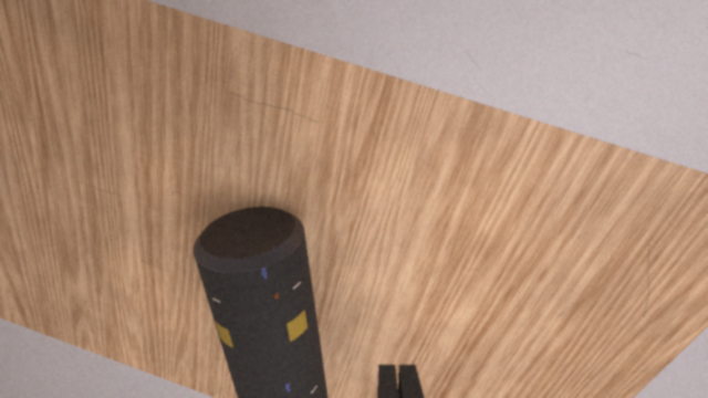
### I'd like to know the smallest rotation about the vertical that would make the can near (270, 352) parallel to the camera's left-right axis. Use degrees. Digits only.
86

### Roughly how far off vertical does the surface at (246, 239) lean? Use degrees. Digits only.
0

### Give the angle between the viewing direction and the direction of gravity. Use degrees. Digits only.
32

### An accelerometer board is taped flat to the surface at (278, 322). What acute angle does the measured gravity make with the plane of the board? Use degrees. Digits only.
49

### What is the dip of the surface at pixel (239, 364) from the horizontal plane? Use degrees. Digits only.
14

